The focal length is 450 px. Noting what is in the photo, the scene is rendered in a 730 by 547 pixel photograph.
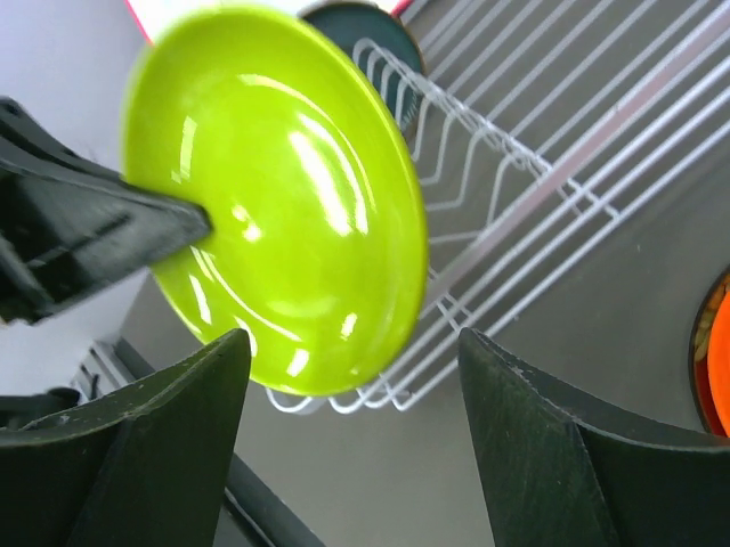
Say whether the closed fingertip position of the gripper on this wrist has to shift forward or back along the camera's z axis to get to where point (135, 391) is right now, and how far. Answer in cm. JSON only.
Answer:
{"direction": "back", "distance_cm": 5.7}

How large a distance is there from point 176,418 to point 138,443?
0.015 metres

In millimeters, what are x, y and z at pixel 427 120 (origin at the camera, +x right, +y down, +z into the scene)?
(57, -144, 409)

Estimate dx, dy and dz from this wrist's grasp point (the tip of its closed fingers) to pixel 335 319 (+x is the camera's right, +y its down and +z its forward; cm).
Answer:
(-0.8, -0.3, 3.4)

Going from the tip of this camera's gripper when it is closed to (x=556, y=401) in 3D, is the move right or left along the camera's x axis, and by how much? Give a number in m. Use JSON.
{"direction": "right", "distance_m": 0.041}

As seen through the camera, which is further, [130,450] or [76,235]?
[76,235]

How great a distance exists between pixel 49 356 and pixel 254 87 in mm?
715

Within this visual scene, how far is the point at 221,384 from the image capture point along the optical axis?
119 millimetres

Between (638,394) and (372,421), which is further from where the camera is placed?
(372,421)

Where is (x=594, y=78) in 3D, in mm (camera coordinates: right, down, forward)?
(162, -141, 311)

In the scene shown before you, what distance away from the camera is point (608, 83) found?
303 millimetres

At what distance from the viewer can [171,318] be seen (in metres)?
0.587

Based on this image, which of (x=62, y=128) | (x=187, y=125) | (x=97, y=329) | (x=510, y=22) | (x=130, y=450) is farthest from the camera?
(x=97, y=329)

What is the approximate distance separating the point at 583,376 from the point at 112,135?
28.04 inches

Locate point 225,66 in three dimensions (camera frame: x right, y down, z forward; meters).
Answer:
(-0.053, -0.080, 0.169)

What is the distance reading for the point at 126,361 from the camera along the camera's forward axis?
62.7cm

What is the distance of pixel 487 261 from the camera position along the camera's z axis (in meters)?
0.311

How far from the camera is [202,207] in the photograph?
207 mm

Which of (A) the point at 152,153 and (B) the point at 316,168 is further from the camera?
(A) the point at 152,153

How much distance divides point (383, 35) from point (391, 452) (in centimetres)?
32.8

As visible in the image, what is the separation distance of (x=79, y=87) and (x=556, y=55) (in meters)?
0.634

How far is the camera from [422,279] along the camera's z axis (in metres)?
0.142

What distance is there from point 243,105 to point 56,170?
0.092 m

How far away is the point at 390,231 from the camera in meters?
0.151

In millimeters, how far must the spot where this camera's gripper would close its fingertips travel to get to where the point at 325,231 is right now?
50

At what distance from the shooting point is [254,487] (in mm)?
378

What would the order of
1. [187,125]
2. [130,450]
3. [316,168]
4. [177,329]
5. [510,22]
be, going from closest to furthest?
[130,450]
[316,168]
[187,125]
[510,22]
[177,329]
